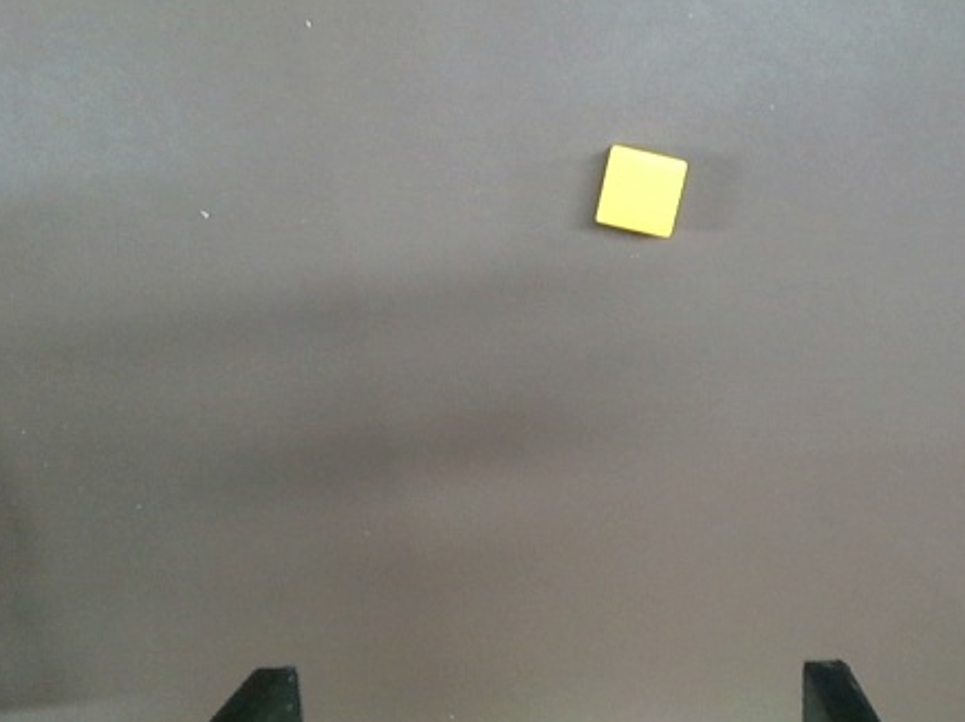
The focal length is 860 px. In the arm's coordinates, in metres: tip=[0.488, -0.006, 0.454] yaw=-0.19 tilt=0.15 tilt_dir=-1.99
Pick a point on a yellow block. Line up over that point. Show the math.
Yellow block: pixel (640, 197)
Where the gripper would land: (609, 281)
Gap right in the image ≈ 0.022 m
Gap up in the image ≈ 0.062 m
Image right, in the arm's axes = (cos(yaw), sin(yaw)) = (cos(-0.19), sin(-0.19)) = (0.982, -0.189)
Image up, in the arm's axes = (-sin(yaw), cos(yaw)) = (0.189, 0.982)
Move = gap right × image right + gap up × image up = 0.022 × (0.982, -0.189) + 0.062 × (0.189, 0.982) = (0.033, 0.057) m
Target = tip + move = (0.488, -0.006) + (0.033, 0.057) = (0.521, 0.051) m
Length of the move = √(0.033² + 0.057²) = 0.066 m
Already lined up (within 0.02 m)? 0.066 ≥ 0.02, so no
